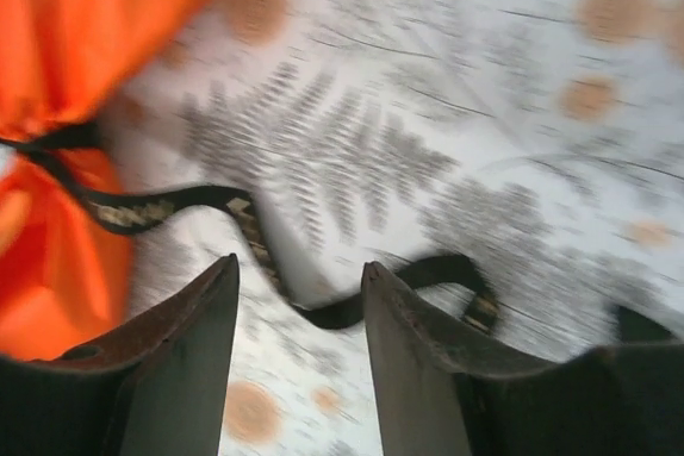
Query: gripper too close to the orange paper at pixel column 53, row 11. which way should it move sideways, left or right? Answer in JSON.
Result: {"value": "right"}
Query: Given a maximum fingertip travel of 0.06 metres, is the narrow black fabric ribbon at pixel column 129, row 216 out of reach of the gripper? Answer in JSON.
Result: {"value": true}
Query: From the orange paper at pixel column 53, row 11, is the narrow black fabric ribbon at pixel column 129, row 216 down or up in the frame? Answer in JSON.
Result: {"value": "down"}
